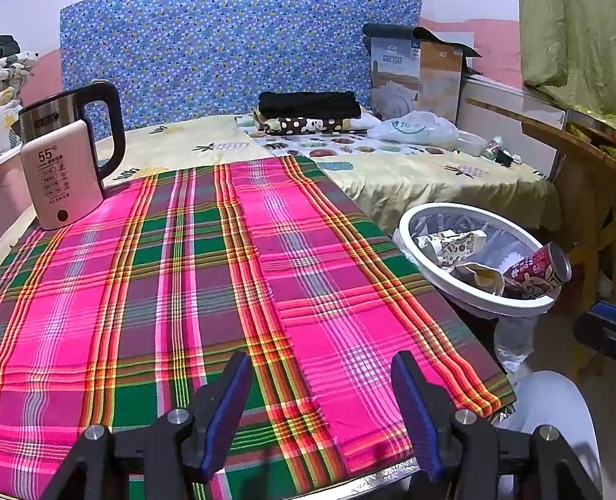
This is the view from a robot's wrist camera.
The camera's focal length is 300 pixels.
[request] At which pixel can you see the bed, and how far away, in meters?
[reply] 413,167, 0.864 m
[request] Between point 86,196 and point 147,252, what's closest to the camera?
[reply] point 147,252
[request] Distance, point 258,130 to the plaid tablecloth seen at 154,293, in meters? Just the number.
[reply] 1.120
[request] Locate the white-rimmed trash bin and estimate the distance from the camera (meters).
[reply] 427,216, 0.435 m
